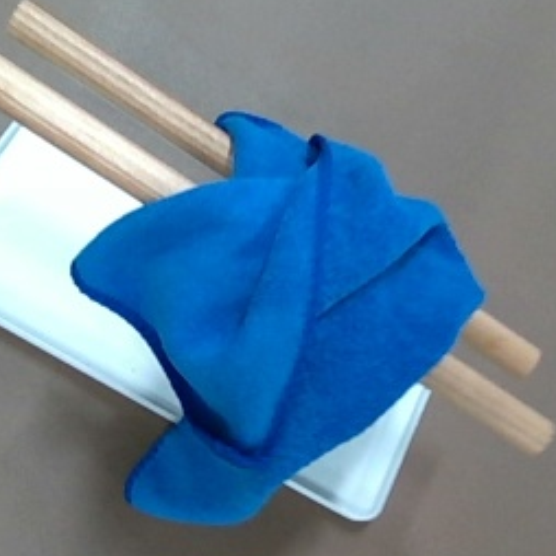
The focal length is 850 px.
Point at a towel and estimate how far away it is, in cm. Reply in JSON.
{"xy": [294, 292], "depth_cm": 25.4}
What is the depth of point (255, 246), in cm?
25.9
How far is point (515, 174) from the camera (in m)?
0.499
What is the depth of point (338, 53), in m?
0.476
